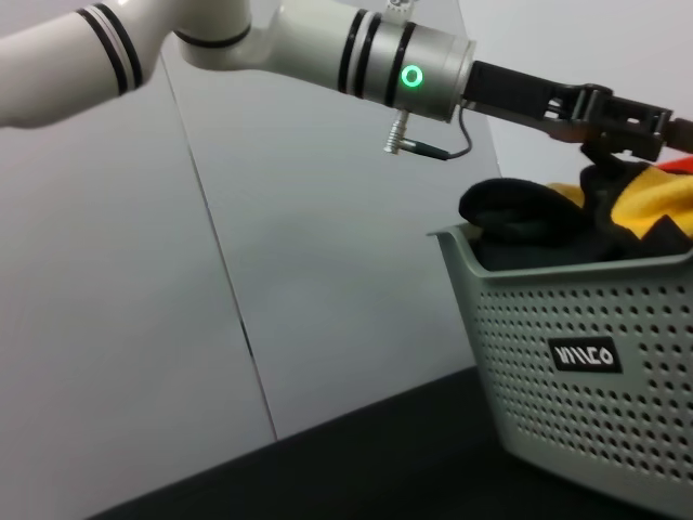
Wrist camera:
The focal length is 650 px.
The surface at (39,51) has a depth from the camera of 37.4 centimeters.
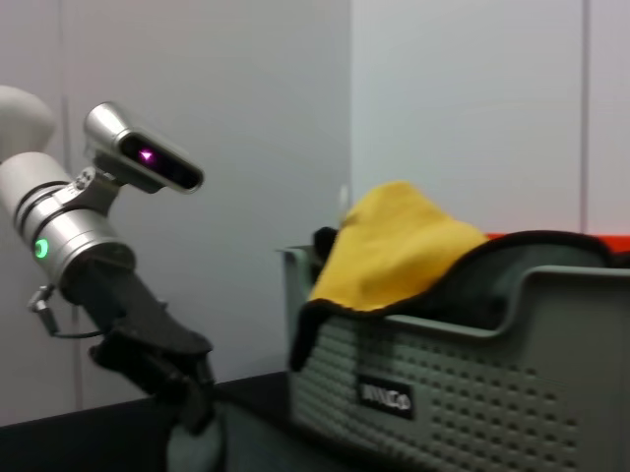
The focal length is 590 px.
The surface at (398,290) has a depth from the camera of 39.4 centimeters.
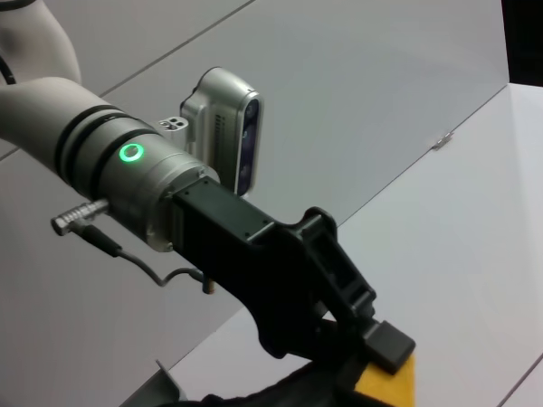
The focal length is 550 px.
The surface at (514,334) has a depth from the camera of 63.5 centimeters.
